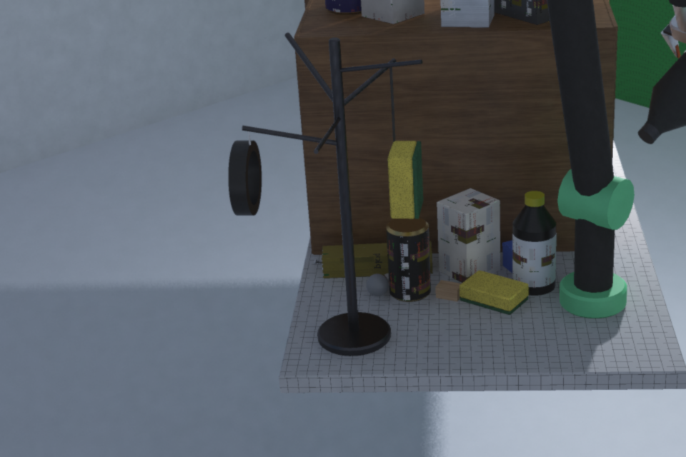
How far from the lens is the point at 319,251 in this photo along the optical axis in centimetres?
209.0

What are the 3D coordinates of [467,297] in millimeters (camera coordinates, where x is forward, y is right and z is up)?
(1909, 193, -107)

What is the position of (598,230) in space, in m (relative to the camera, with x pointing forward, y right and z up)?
(1.802, 0.374, -0.003)

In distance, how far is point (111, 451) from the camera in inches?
126.71

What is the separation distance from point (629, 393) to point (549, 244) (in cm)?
154.7

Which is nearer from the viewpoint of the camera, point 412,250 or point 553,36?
point 553,36

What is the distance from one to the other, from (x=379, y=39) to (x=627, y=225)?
56.1cm

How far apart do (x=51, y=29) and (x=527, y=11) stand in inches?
133.20

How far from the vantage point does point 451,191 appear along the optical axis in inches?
79.47

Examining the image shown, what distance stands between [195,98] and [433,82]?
11.985ft

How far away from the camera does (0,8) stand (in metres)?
4.767

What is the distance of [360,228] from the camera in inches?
81.22

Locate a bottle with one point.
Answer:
(534, 245)

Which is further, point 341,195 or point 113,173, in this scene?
point 113,173

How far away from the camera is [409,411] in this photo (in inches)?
129.80

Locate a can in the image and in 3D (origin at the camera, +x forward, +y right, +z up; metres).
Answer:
(409, 259), at (1.891, 0.102, -0.048)

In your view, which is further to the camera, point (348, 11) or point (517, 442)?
point (517, 442)

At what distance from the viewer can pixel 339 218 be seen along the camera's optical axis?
2058mm

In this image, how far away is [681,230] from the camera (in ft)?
13.606
